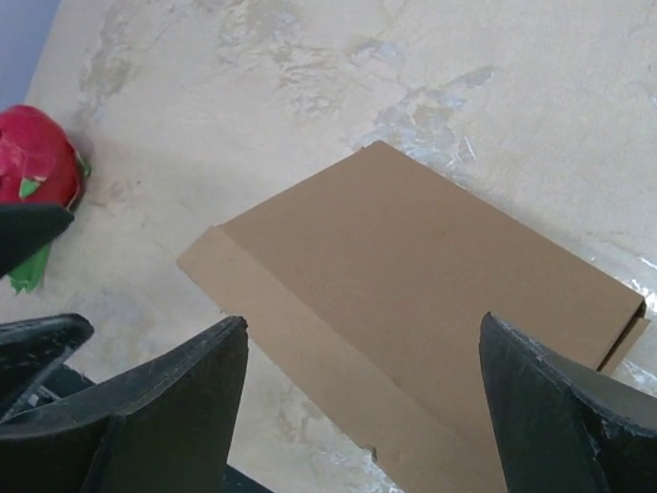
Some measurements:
Is pixel (147, 321) set back farther from the camera than pixel (547, 53)? (yes/no) -> Yes
Tell me: pixel (420, 362) or pixel (566, 147), which is nearer the camera? -> pixel (420, 362)
Camera-to-pixel (76, 69) range? Use cm. -> 60
So which is further, pixel (597, 444) or pixel (589, 65)? -> pixel (589, 65)
Give me the direct distance from pixel (547, 53) to pixel (597, 444). Use cm. -> 32
Estimate the distance that separates pixel (420, 362) and pixel (147, 321). Use cm. -> 31
